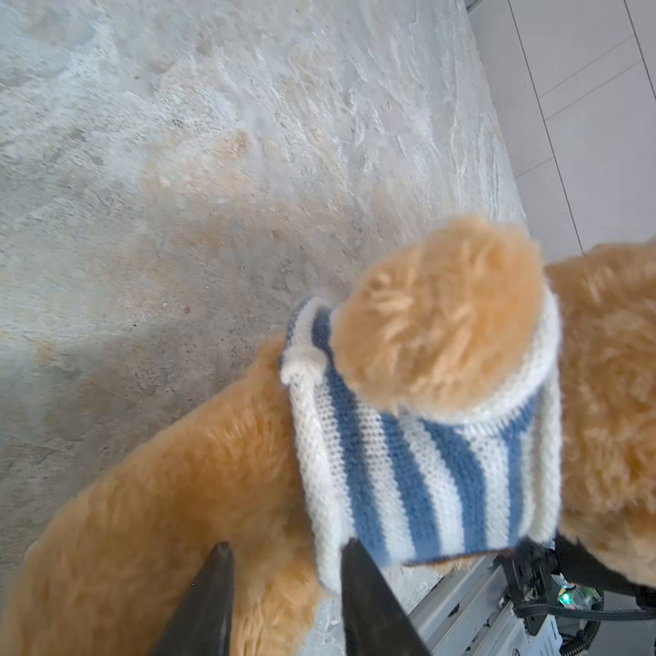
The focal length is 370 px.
Seen from the wrist camera, the striped sweater at (438,488) is offset from the fingertips by 41 mm right.
In the gripper's forward direction, the gap from the tips to the striped sweater at (438,488) measures 9 mm.
